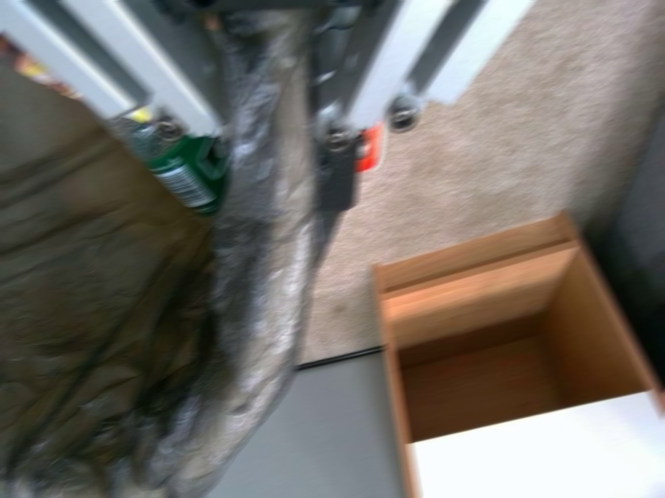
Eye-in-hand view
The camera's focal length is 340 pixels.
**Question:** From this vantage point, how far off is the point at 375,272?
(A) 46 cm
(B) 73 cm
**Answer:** B

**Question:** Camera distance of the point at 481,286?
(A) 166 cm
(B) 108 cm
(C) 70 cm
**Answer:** C

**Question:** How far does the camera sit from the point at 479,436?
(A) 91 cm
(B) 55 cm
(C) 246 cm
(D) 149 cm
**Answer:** B

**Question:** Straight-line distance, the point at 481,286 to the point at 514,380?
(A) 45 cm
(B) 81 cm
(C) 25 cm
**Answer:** C

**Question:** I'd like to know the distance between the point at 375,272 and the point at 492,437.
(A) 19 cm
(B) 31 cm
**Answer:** B

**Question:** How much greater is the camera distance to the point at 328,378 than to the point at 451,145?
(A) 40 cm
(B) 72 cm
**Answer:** A

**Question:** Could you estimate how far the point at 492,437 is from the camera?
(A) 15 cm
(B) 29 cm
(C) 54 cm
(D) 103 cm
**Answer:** C

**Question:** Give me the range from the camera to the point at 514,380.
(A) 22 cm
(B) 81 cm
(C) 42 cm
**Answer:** B

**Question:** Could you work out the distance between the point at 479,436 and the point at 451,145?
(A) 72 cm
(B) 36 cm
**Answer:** B

